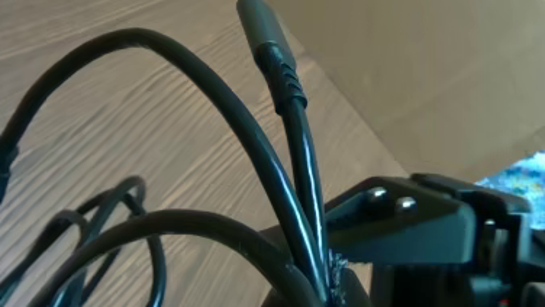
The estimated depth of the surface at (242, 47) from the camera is 806 millimetres.
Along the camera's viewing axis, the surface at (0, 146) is 148 millimetres out.
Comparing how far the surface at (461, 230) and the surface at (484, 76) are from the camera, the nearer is the surface at (461, 230).
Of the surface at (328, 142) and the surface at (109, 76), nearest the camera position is the surface at (109, 76).
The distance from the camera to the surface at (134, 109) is 583 millimetres.
